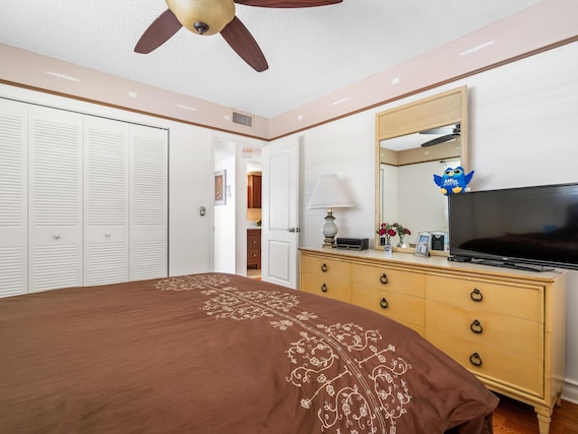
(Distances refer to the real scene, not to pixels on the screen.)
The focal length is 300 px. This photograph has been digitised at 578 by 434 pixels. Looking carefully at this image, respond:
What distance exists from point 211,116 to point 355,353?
3.46 m

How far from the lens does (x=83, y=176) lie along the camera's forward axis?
9.58 feet

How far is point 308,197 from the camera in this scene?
148 inches

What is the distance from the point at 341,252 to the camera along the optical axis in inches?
105

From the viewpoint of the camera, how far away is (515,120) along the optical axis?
203 cm

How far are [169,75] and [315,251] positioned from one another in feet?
7.54

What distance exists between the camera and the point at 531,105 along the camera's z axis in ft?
6.44

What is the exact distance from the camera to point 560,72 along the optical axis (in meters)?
1.86

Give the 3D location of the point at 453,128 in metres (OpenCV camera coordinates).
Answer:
(1.31, -0.70, 2.31)

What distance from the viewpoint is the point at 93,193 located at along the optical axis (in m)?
2.97

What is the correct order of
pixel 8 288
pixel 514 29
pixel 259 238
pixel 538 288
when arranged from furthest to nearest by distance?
pixel 259 238 > pixel 8 288 > pixel 514 29 > pixel 538 288

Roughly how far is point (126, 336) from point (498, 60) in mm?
2787

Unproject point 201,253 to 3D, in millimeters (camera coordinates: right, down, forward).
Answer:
(-1048, 441, 3614)

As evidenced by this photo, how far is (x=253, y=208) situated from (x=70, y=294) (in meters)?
5.36

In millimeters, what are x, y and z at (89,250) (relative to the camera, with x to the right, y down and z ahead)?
(-1929, 326, 2943)

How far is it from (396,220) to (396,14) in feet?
5.23

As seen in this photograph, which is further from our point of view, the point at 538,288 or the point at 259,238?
the point at 259,238

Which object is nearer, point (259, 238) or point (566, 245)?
point (566, 245)

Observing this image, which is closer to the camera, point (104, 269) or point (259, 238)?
point (104, 269)

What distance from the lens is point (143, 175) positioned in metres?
3.25

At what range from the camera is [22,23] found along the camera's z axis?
229 centimetres

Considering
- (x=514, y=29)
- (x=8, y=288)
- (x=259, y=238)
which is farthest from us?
(x=259, y=238)

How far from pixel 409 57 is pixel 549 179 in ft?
4.96
